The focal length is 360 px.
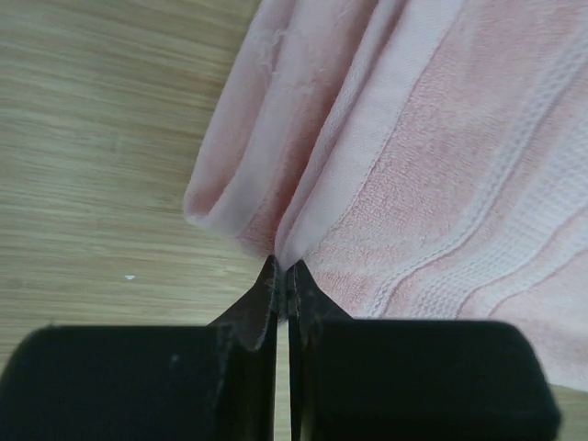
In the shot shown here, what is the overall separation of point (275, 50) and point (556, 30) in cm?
10.6

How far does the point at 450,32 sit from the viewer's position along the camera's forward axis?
0.122 meters

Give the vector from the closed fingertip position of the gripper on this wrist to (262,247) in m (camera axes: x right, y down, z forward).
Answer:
(-0.011, -0.007, 0.009)

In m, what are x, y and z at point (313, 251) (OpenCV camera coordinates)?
(0.008, 0.012, 0.152)

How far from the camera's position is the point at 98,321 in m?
0.173

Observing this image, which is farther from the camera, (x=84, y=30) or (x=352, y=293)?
(x=352, y=293)

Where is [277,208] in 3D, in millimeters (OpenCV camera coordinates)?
(-7, -6, 147)

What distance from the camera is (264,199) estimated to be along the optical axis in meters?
0.148

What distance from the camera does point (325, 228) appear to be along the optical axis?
145mm

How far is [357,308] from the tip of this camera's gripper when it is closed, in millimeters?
48

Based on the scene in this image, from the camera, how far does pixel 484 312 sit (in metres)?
0.192

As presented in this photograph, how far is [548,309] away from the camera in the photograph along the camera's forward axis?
208mm

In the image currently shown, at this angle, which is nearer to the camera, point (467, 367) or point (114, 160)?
point (467, 367)

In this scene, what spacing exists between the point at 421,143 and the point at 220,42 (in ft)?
0.274

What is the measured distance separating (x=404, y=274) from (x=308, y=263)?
0.149 feet

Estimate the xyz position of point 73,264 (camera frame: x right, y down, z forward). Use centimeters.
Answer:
(-9.7, 1.8, 15.7)

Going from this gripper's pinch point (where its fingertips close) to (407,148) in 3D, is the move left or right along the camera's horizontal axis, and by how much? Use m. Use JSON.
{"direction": "right", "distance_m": 0.047}

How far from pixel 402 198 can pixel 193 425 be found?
12.9 cm

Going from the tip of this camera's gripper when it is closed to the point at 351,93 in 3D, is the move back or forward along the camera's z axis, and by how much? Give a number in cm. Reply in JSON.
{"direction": "back", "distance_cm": 2.4}

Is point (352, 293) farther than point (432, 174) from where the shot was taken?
Yes

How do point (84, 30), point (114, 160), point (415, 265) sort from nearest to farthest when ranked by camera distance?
1. point (84, 30)
2. point (114, 160)
3. point (415, 265)

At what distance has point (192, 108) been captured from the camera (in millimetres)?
138

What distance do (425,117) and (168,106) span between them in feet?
0.319

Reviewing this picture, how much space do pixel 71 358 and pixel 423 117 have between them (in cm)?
13.3

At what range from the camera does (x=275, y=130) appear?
139mm

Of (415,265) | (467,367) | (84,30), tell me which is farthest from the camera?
(415,265)

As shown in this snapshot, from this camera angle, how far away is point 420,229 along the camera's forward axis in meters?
0.152
